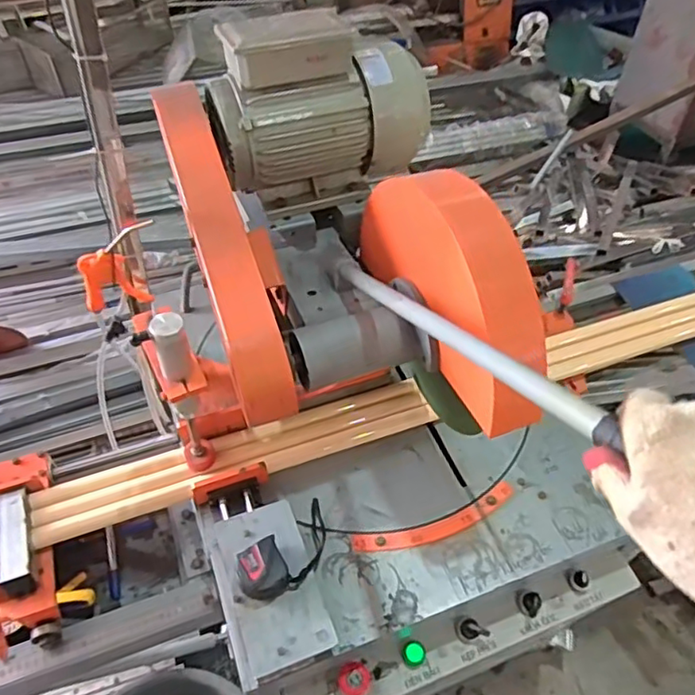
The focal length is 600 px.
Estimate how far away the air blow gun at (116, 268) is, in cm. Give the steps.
Opposite edges: (147, 219), (146, 303)
Actual span ~ 10.9 cm
Span in the image = sqrt((147 - 146)**2 + (303 - 219)**2) = 84 px
Distance = focal length * actual span / span in the image = 600 * 10.9 / 84 = 77.9 cm
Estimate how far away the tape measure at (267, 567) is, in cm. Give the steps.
Opposite edges: (250, 545), (274, 598)
Actual span ~ 6.9 cm
Span in the image = sqrt((274 - 250)**2 + (598 - 545)**2) = 58 px
Distance = focal length * actual span / span in the image = 600 * 6.9 / 58 = 71.4 cm
